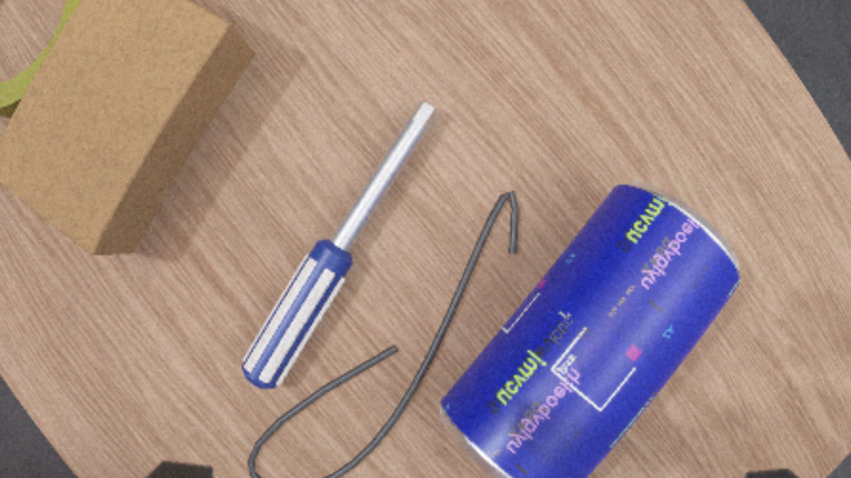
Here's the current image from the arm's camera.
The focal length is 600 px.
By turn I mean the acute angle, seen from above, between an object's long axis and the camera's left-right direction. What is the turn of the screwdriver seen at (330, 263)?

57 deg.

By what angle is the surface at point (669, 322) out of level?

11 deg.

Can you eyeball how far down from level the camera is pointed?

88 deg.

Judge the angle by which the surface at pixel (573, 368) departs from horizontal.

20 deg.

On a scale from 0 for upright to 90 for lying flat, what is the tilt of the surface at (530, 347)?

39 deg.

